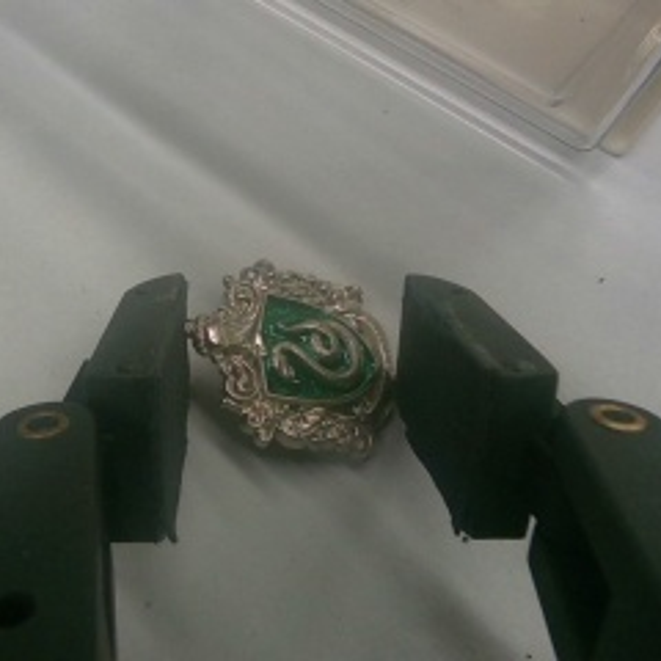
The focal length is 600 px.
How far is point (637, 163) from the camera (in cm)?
14.1
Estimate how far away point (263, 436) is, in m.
0.09
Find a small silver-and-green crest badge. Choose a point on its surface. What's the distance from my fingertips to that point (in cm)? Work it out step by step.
Where the fingertips would meet: at (299, 365), depth: about 11.2 cm
Small silver-and-green crest badge: at (301, 362), depth: about 10.0 cm
Forward = object depth - fingertip depth = 10.0 - 11.2 = -1.2 cm
Right of the fingertips: about -0.1 cm
Down from the fingertips: about -0.1 cm
Distance = sqrt(forward^2 + right^2 + down^2) = sqrt((-1.2)^2 + (-0.1)^2 + (-0.1)^2) = 1.2 cm
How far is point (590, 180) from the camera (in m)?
0.14
